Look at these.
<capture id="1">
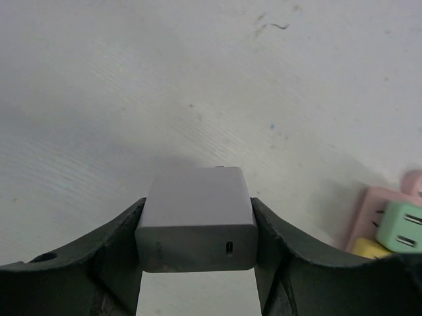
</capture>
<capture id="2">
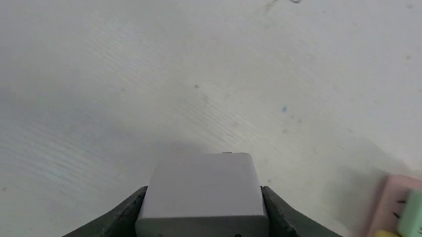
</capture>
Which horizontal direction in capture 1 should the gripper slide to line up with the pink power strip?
Right
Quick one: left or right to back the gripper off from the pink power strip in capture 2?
Left
